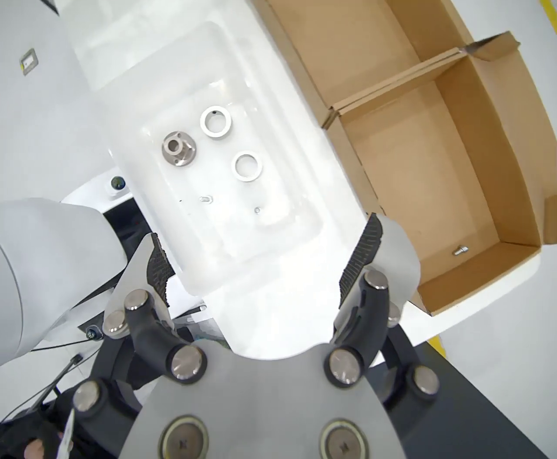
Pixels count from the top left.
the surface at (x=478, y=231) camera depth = 33 cm
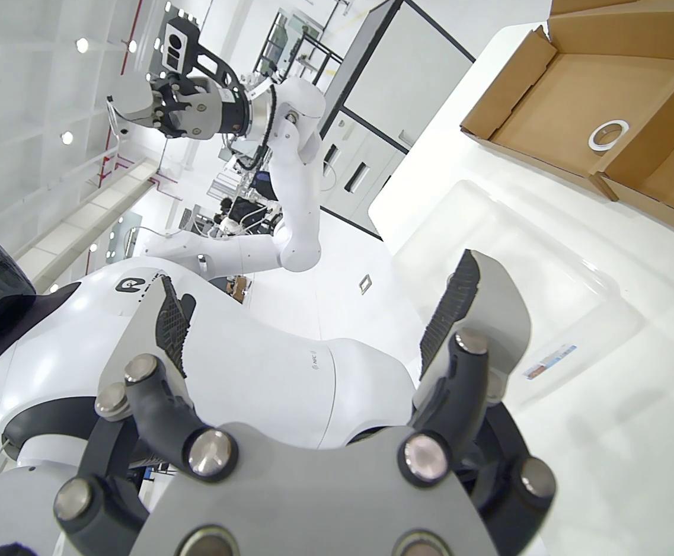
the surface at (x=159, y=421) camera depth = 7 cm
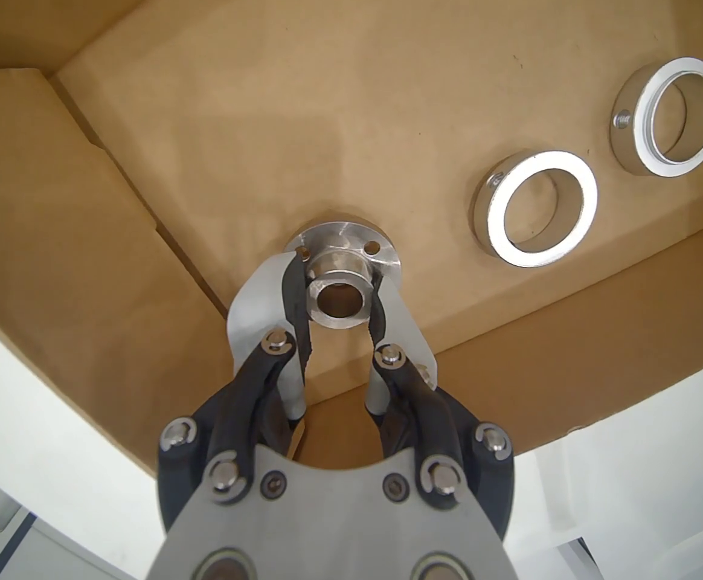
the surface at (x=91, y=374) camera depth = 8 cm
